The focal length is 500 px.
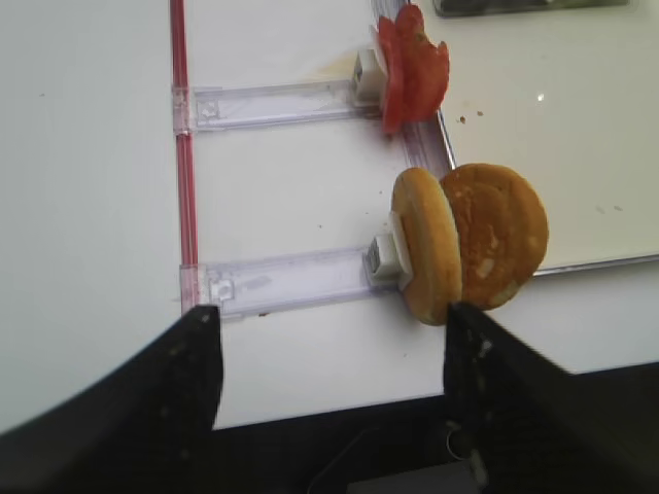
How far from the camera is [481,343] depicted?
95 millimetres

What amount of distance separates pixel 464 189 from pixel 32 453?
0.27 meters

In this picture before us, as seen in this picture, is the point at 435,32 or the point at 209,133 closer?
the point at 209,133

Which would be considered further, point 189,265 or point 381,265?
point 189,265

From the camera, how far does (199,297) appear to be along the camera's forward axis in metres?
0.33

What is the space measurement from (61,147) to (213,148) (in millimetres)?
105

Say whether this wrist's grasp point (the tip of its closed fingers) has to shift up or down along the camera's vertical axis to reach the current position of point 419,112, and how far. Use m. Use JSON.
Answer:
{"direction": "up", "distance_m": 0.103}

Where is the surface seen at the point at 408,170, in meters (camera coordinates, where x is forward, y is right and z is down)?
(0.283, 0.044, -0.030)

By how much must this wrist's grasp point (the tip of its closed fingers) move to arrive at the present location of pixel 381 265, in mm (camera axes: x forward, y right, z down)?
(177, 29, -3)

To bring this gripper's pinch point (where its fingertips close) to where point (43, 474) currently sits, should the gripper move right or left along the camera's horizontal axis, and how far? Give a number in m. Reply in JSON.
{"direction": "left", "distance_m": 0.032}

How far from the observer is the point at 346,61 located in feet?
1.32

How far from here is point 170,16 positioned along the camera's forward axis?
40.9 centimetres

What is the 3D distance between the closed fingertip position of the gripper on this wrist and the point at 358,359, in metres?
0.21

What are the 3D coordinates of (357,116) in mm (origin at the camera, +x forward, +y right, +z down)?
(384, 21, -81)

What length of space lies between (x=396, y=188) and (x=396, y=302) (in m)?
0.08

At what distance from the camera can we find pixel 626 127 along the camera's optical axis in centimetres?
39.1

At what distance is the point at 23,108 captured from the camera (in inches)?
14.52

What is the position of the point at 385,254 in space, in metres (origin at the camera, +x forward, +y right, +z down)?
(0.297, 0.032, 0.018)

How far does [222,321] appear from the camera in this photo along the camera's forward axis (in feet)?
1.05

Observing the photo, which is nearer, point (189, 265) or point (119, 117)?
point (189, 265)

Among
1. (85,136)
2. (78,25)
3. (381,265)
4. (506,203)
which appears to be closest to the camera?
(506,203)

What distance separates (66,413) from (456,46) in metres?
0.41

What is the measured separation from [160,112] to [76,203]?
0.09 meters

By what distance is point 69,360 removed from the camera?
0.31m

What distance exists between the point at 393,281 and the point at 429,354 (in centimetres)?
5.1

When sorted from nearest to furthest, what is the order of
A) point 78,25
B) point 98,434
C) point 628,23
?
point 98,434, point 78,25, point 628,23

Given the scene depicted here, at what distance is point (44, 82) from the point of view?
37.8 centimetres
